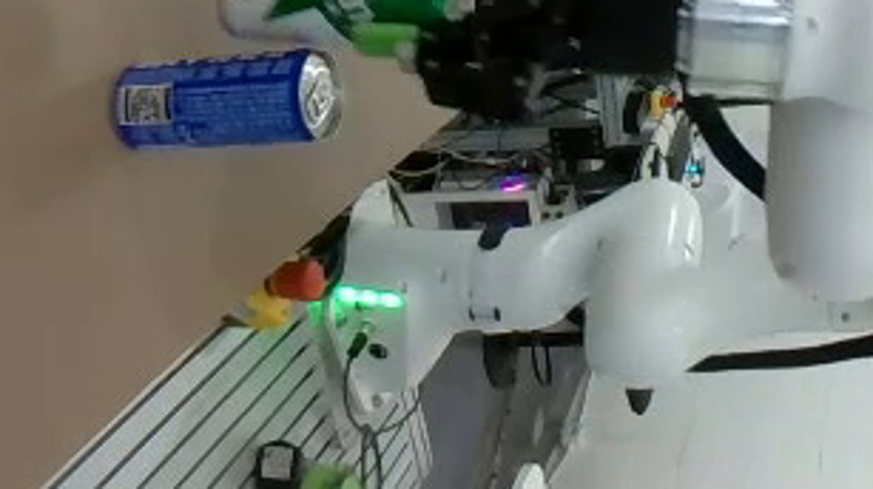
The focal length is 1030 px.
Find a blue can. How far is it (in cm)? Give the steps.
Pixel: (271, 98)
Edge pixels: (224, 57), (229, 142)
Apparent size = √((229 − 224)² + (142 − 57)²) = 85 px
Actual size ≈ 4.8 cm
Distance = focal length × actual size ÷ apparent size = 1030 × 4.8 ÷ 85 = 58.2 cm
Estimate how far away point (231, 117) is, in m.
0.55
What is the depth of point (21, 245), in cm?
48.5
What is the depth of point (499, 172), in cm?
315.0
